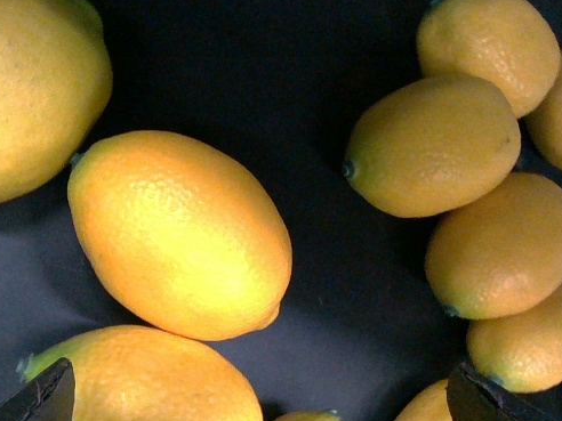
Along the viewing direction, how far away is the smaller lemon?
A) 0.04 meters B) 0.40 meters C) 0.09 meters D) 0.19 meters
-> D) 0.19 meters
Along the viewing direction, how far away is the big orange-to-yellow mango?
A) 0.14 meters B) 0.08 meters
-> A) 0.14 meters
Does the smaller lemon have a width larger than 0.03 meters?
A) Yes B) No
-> A) Yes
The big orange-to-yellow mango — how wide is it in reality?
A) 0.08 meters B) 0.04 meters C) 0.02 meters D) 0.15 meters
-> A) 0.08 meters
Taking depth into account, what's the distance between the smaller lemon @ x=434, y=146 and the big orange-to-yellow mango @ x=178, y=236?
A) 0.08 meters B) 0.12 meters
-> B) 0.12 meters
